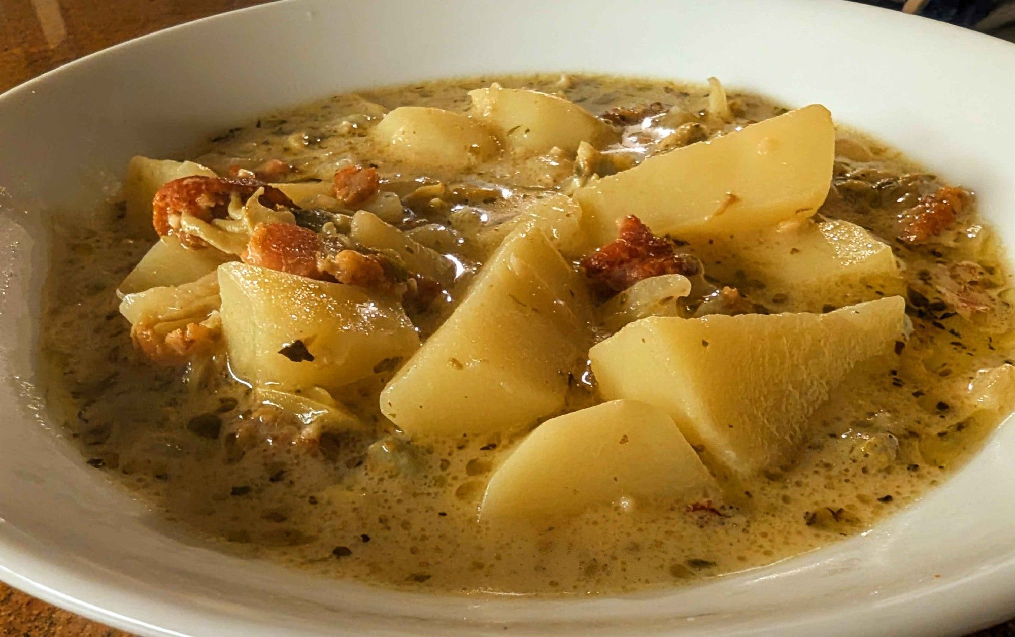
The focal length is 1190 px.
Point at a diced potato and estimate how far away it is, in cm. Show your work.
Position in the image: (744, 372)
Edges: (601, 391), (902, 336)
Span in the image = sqrt((902 - 601)^2 + (391 - 336)^2) = 306 px
Real span ≈ 4.3 cm
Distance from the camera = focal length * real span / span in the image = 1190 * 4.3 / 306 = 16.7 cm
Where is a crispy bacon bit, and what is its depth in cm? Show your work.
Position in the image: (205, 202)
Edges: (154, 212), (281, 191)
Span in the image = sqrt((281 - 154)^2 + (212 - 191)^2) = 129 px
Real span ≈ 2.2 cm
Distance from the camera = focal length * real span / span in the image = 1190 * 2.2 / 129 = 20.3 cm
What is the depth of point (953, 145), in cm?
22.7
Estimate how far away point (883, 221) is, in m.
0.217
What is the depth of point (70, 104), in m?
0.231
